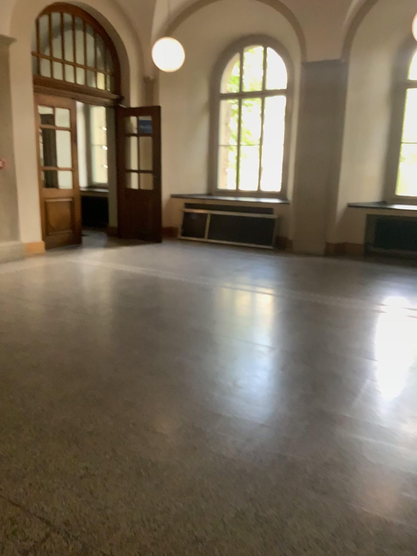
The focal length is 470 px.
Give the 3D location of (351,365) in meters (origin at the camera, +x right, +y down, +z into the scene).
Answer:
(1.12, 0.72, 3.61)

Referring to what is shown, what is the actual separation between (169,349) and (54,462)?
5.16ft

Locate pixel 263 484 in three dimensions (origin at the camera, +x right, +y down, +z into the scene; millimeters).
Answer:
(263, 1013, 2227)

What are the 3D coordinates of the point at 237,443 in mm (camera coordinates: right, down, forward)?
(160, 938, 2559)

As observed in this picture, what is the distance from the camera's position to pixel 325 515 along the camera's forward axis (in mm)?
2041

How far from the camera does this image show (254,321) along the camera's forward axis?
4.56 meters

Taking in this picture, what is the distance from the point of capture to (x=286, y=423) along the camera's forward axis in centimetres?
276

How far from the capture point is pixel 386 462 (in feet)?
7.93

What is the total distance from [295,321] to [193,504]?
9.03 ft

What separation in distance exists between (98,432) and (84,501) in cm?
55

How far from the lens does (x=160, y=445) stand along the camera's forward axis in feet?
8.27

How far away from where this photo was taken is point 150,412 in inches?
112

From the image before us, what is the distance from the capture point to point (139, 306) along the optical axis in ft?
16.0

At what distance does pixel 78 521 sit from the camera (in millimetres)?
1968

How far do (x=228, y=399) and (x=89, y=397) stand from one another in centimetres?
90

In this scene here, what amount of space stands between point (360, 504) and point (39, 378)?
88.0 inches

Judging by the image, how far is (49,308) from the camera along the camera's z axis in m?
4.78
